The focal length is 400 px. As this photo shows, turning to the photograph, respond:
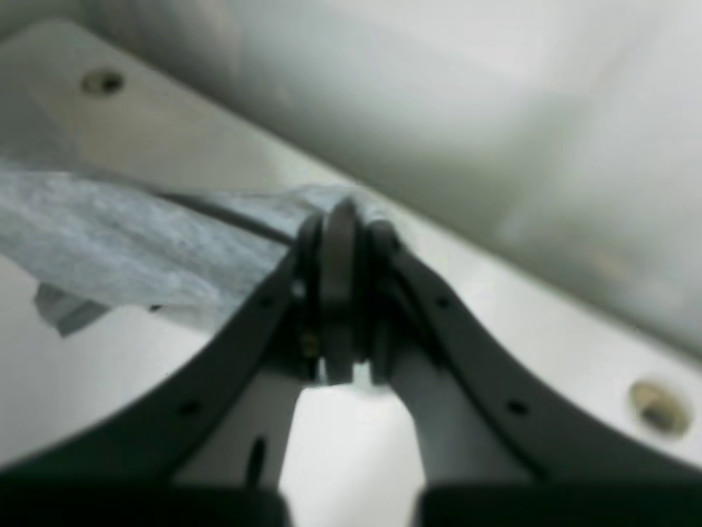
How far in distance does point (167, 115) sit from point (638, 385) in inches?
27.15

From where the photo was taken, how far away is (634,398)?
16.74 inches

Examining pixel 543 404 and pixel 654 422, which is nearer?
pixel 543 404

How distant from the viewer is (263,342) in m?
0.074

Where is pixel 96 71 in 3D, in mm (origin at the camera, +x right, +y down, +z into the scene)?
(-384, -289, 605)

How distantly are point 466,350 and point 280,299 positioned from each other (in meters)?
0.040

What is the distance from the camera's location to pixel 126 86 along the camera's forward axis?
595mm

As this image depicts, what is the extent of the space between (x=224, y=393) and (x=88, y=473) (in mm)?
19

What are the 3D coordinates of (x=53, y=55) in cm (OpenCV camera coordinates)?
(-45.5, -31.9, 61.4)

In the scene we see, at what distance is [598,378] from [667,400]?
76 millimetres

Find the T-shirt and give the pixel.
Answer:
(106,227)

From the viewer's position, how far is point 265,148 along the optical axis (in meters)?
0.562

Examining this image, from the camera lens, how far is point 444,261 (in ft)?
1.612

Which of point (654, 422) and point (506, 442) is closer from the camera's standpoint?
point (506, 442)

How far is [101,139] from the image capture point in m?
0.547

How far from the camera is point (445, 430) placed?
72 millimetres

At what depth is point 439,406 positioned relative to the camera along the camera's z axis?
0.241 feet
